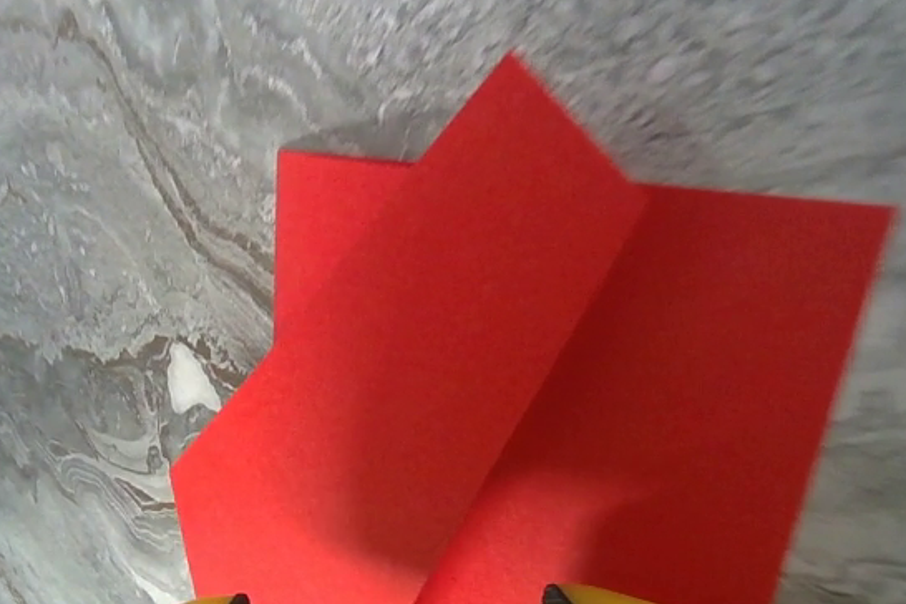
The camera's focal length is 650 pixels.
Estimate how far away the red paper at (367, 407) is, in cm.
10.6
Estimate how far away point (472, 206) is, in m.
0.088
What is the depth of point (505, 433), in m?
0.091
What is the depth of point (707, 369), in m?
0.078
